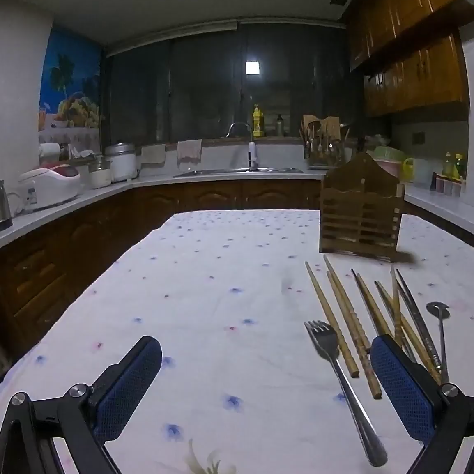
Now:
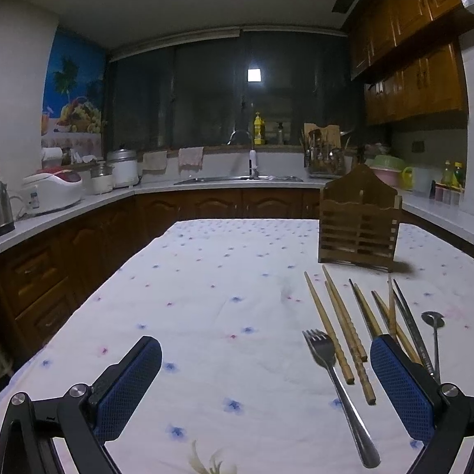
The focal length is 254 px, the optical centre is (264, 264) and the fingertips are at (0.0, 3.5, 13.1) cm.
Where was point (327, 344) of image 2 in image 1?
[330, 335]
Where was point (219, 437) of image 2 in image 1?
[217, 436]
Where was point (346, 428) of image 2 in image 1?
[350, 424]
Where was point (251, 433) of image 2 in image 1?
[252, 432]
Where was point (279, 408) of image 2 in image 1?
[280, 404]
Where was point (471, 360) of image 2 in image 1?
out of view
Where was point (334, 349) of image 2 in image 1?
[337, 341]
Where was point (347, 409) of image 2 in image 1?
[352, 404]
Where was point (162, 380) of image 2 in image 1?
[160, 377]
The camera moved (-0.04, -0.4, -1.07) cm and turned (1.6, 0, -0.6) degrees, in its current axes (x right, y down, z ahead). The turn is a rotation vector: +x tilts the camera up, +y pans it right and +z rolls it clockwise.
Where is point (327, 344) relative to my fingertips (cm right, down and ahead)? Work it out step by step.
In image 1: (330, 335)
Lens distortion: small
With the camera's turn undone = (330, 335) rotated by (-1.6, 0, 0.6) degrees = (330, 343)
Shift in x = 330 - 327 = 3 px, too small to triangulate
Depth by eye: about 23.9 cm
Right of the camera: about 6.3 cm
Down from the camera: about 7.9 cm
From the fingertips = (right, down, depth) - fingertips = (6.3, 7.9, 23.9) - (0.0, 3.5, 13.1) = (6.3, 4.4, 10.8) cm
Between the fingers? no
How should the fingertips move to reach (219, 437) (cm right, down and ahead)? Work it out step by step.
In image 1: (217, 436)
Lens distortion: too large to triangulate
Depth by eye: about 15.4 cm
Right of the camera: about -3.3 cm
Down from the camera: about 12.8 cm
From the fingertips = (right, down, depth) - fingertips = (-3.3, 12.8, 15.4) - (0.0, 3.5, 13.1) = (-3.3, 9.3, 2.3) cm
Between the fingers? no
